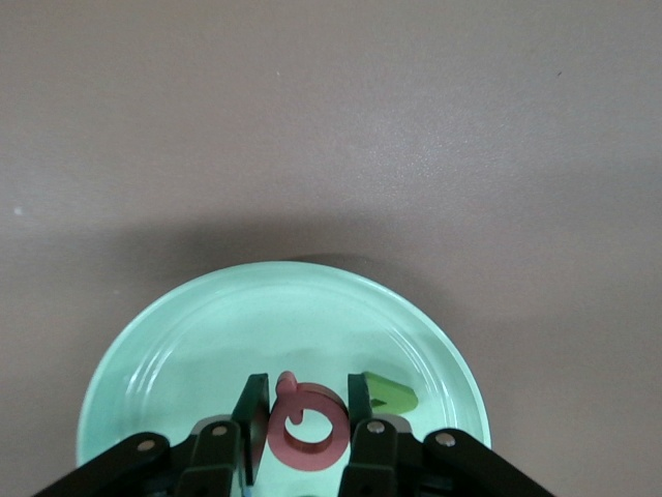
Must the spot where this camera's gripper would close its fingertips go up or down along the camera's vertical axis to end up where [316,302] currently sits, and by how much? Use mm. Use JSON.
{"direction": "up", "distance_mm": 33}

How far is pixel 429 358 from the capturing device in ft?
0.66

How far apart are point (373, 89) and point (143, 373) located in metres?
0.19

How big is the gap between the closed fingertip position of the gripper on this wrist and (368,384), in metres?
0.05

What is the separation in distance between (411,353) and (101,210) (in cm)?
17.6

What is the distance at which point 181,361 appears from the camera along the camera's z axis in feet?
0.69

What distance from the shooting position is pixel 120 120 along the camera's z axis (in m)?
0.20

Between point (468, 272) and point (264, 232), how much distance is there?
107 mm

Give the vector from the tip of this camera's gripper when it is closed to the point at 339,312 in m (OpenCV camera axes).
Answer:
(0.014, -0.028, 0.040)

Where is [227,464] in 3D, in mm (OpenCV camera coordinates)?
(-26, 52, 96)

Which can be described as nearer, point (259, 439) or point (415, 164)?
point (259, 439)

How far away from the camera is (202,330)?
0.21 metres

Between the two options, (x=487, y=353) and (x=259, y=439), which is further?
(x=487, y=353)

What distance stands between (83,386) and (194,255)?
0.10 metres

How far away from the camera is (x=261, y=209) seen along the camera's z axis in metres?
0.20

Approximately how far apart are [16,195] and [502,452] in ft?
0.96

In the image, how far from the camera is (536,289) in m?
0.21

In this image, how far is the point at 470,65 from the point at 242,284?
0.15m

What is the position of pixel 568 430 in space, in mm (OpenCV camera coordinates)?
(129, 99, 217)

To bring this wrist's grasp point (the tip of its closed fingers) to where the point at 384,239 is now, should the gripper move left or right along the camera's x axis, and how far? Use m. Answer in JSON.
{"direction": "right", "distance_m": 0.037}

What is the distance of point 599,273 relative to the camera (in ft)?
0.68

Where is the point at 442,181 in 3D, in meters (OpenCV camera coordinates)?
(0.055, -0.035, 0.202)

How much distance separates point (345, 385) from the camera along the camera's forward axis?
21.1 cm

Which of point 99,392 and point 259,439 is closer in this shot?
point 259,439

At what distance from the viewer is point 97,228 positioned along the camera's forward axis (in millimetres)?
206
